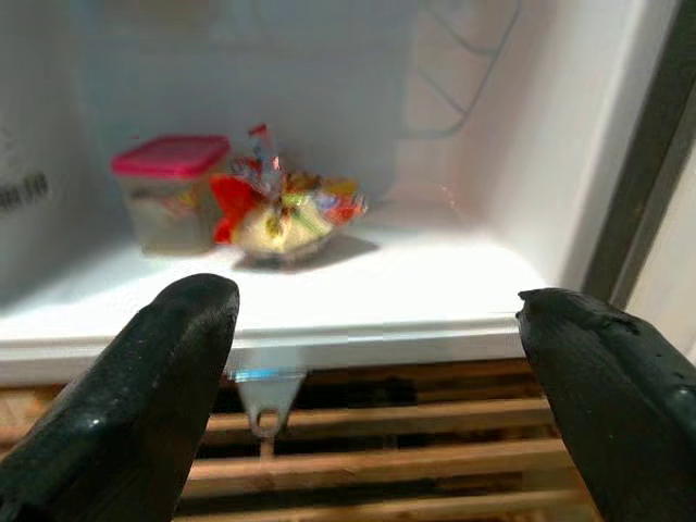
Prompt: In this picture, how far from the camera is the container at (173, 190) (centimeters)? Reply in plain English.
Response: Relative to the camera, the container at (173, 190) sits at a depth of 28.4 cm.

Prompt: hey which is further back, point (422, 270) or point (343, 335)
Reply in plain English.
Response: Comparing point (422, 270) with point (343, 335), the object at greater depth is point (422, 270).

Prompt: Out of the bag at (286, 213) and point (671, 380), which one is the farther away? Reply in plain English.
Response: Of the bag at (286, 213) and point (671, 380), the one with the larger depth is the bag at (286, 213).

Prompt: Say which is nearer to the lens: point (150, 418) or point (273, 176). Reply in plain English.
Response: In the comparison between point (150, 418) and point (273, 176), the closer to the camera is point (150, 418).

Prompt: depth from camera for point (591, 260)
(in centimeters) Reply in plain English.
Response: From where the picture was taken, point (591, 260) is about 23.4 cm away.

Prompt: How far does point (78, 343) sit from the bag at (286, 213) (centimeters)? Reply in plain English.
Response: The direct distance between the bag at (286, 213) and point (78, 343) works out to 14.2 cm.

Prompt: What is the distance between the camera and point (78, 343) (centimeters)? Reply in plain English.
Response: From the viewpoint of this photo, point (78, 343) is 25.3 cm away.

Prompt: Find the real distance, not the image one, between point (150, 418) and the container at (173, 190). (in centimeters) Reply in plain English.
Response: The container at (173, 190) lies at a distance from point (150, 418) of about 24.8 cm.

